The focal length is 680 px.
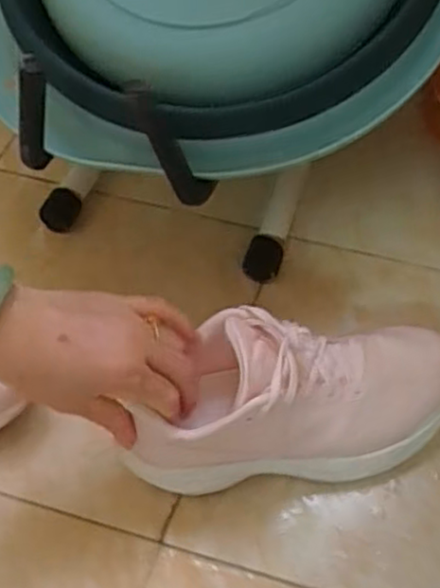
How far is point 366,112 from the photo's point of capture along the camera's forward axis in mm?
485

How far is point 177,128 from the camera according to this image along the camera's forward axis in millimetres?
486

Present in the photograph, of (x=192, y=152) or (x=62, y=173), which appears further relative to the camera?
(x=62, y=173)

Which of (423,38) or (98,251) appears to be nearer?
(423,38)

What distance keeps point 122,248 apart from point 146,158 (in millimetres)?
157

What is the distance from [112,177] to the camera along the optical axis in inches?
27.15

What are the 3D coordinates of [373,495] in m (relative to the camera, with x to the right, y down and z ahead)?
(0.114, 0.150, 0.493)

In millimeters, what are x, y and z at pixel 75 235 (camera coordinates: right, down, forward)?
(-136, -55, 668)

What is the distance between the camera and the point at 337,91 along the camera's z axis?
1.554 ft

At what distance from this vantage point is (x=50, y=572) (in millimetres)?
478

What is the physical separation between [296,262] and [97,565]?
311mm

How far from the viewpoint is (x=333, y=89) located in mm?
473

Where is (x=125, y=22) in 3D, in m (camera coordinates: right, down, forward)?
(-0.064, -0.186, 0.495)

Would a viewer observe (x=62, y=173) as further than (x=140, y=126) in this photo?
Yes

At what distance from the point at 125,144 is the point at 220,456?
0.232 m

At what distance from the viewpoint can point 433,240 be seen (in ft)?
2.040

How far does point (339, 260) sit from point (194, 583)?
1.004ft

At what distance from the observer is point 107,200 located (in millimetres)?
687

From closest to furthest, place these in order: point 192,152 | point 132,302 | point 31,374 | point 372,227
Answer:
point 31,374 < point 132,302 < point 192,152 < point 372,227

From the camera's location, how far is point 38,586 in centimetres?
47.3

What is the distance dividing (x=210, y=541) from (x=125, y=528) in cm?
6.4

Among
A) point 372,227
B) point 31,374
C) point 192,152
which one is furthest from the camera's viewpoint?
point 372,227

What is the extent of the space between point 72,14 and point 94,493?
34.4cm
